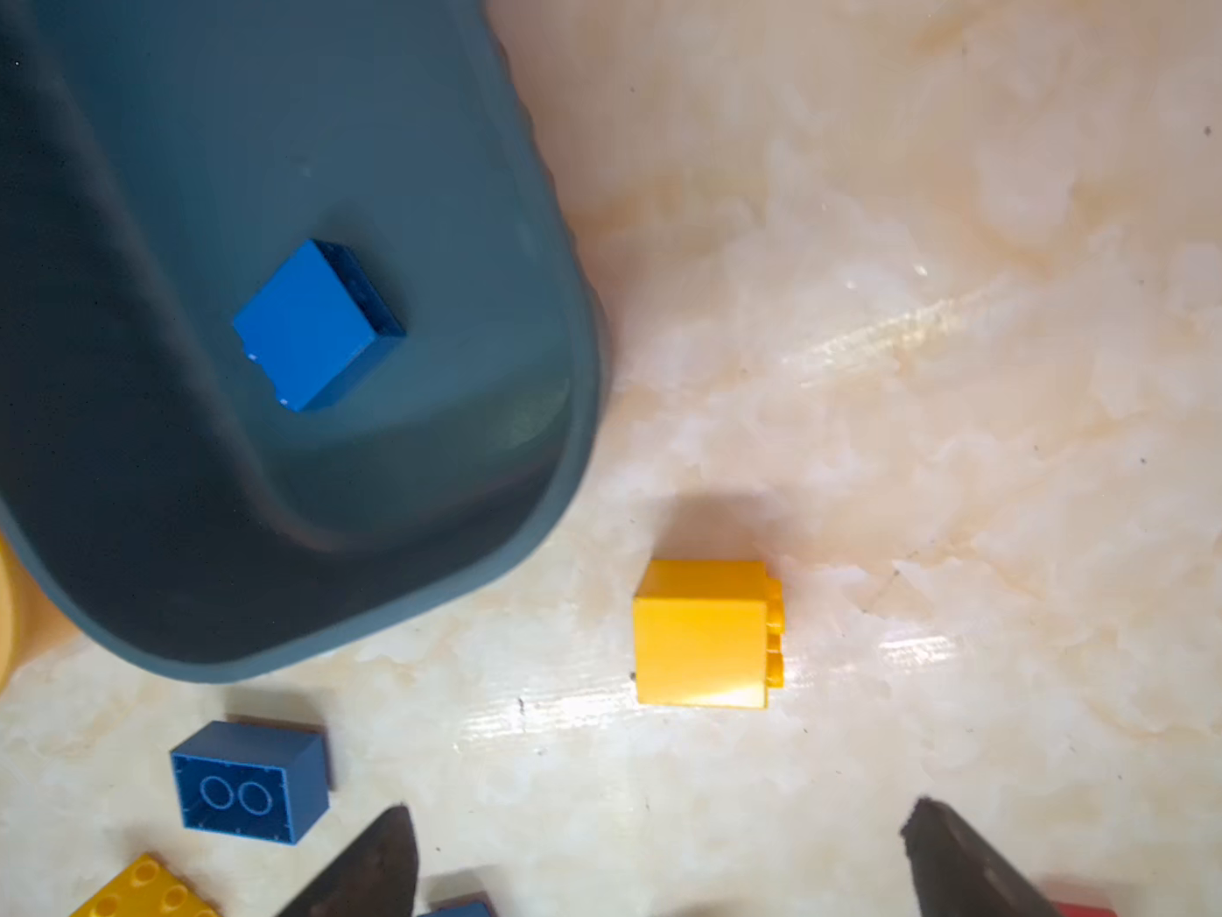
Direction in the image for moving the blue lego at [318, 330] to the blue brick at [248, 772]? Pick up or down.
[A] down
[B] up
[A]
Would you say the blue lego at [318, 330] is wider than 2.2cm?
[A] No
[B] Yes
[B]
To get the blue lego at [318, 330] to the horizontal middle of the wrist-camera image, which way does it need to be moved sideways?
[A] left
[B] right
[B]
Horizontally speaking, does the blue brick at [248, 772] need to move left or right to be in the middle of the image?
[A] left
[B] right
[B]
